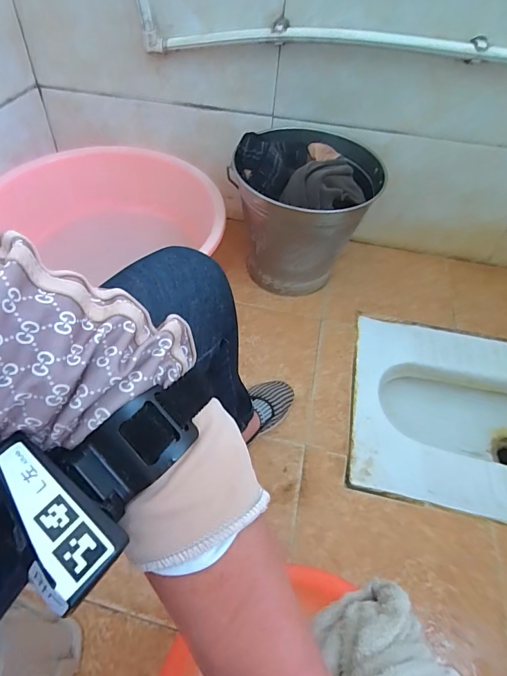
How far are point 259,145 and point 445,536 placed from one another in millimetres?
753

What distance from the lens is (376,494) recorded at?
70.3 centimetres

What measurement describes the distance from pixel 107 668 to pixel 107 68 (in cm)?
108.3

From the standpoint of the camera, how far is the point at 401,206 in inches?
39.11

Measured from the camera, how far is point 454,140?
861mm

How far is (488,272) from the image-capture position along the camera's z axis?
3.451ft

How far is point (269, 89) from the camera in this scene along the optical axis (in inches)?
33.13

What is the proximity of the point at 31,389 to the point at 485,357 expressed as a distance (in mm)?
935

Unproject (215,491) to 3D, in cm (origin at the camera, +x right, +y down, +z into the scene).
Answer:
(-1.8, 6.9, 19.2)

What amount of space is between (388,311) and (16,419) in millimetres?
898

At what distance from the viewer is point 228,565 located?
7.57 inches

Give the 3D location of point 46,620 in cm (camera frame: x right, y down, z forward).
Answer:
(-25.5, 34.4, 51.8)

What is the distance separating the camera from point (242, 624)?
0.190 m

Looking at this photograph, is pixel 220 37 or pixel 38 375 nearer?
pixel 38 375

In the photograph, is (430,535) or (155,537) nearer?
(155,537)

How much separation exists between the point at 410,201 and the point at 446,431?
21.19 inches

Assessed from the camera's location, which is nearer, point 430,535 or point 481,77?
point 430,535

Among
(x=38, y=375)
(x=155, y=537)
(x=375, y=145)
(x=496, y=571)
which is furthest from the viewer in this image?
(x=375, y=145)

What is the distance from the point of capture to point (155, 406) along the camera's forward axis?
191mm

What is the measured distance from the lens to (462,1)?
2.294ft

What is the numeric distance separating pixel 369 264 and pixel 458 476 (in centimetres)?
53.4

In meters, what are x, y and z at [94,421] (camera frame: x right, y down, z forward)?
(-0.071, 0.036, 0.181)

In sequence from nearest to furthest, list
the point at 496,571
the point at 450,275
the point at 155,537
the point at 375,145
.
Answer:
the point at 155,537, the point at 496,571, the point at 375,145, the point at 450,275
